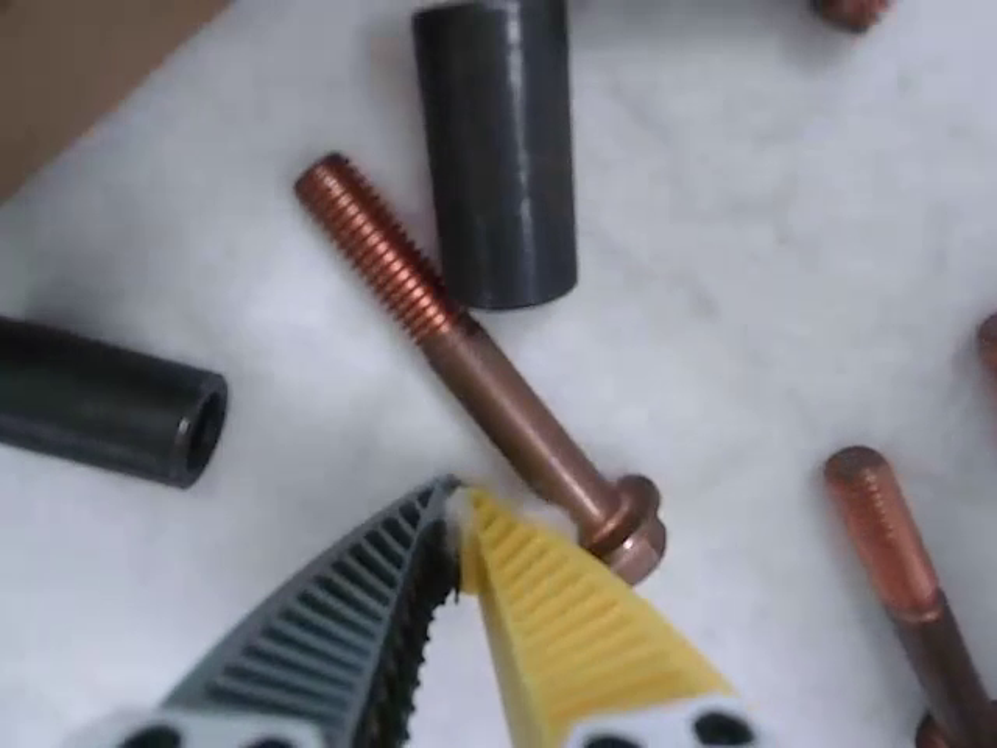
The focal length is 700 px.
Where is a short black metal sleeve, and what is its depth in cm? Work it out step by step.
Location: (84, 401)
Edges: (88, 464), (117, 347)
Size in the image = √((117 − 88)² + (464 − 347)²) = 121 px
Real size ≈ 1.8 cm
Depth = focal length × real size ÷ size in the image = 700 × 1.8 ÷ 121 = 10.4 cm
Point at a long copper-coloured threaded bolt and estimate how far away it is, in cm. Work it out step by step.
Location: (614, 515)
Edges: (301, 178), (660, 559)
Size in the image = √((660 − 301)² + (559 − 178)²) = 523 px
Real size ≈ 8.2 cm
Depth = focal length × real size ÷ size in the image = 700 × 8.2 ÷ 523 = 11.0 cm
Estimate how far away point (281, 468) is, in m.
0.124
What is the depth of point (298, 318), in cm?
11.4
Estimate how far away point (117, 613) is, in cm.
13.6
